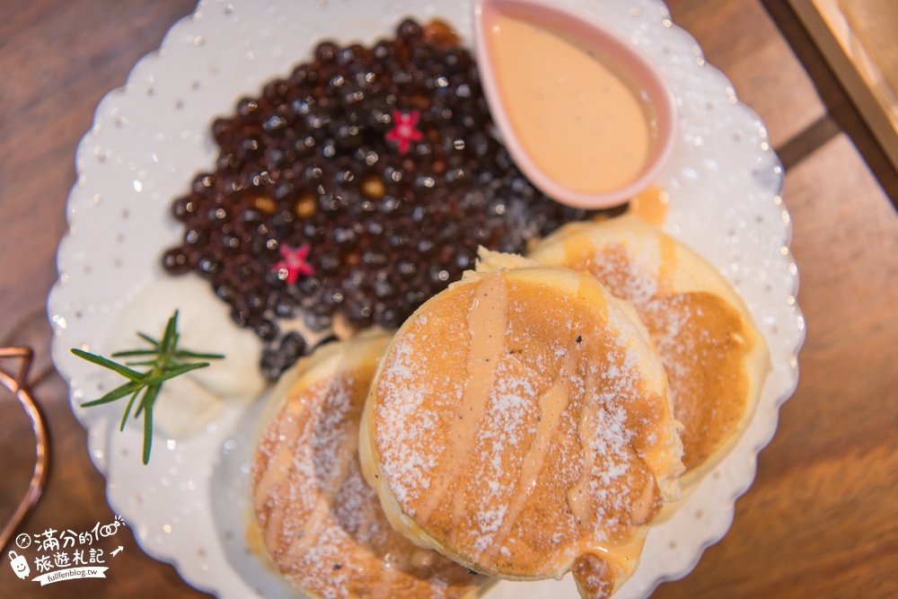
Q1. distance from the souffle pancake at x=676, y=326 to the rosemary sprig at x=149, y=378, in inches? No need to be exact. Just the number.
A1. 7

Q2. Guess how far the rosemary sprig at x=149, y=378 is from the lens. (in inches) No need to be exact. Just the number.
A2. 10

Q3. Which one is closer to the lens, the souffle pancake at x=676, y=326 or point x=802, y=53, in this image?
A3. souffle pancake at x=676, y=326

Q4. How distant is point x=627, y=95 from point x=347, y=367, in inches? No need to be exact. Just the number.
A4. 5

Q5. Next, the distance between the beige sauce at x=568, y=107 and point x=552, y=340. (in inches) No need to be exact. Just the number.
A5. 3

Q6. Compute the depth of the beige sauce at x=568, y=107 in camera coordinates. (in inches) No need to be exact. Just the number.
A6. 10

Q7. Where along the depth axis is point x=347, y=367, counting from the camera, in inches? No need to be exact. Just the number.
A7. 10

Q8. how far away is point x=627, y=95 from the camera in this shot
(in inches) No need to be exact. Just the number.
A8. 10

